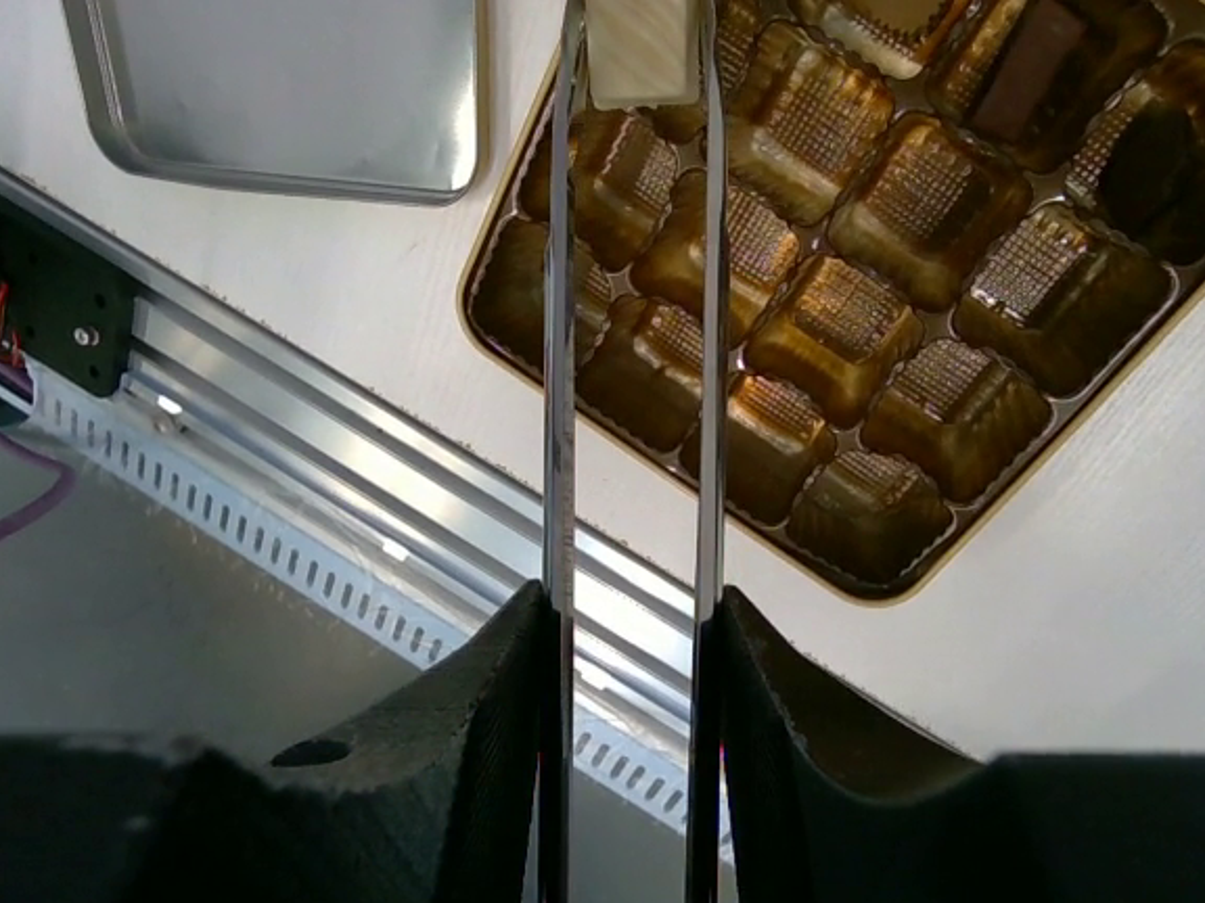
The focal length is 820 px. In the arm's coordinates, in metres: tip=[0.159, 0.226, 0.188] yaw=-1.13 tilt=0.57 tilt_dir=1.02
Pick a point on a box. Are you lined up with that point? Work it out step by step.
Box: pixel (854, 337)
Where the gripper would land: (776, 403)
Error right in the picture ≈ 0.021 m
Error up in the picture ≈ 0.020 m
Picture right, in the arm's axes = (cos(yaw), sin(yaw)) = (cos(-1.13), sin(-1.13)) = (0.427, -0.904)
Picture up, in the arm's axes = (-sin(yaw), cos(yaw)) = (0.904, 0.427)
Move = error right × picture right + error up × picture up = 0.021 × (0.427, -0.904) + 0.020 × (0.904, 0.427) = (0.027, -0.010) m
Target = tip + move = (0.159, 0.226) + (0.027, -0.010) = (0.186, 0.216) m
Length of the move = √(0.027² + (-0.010)²) = 0.029 m
Lined up (within 0.02 m)? 0.029 ≥ 0.02, so no
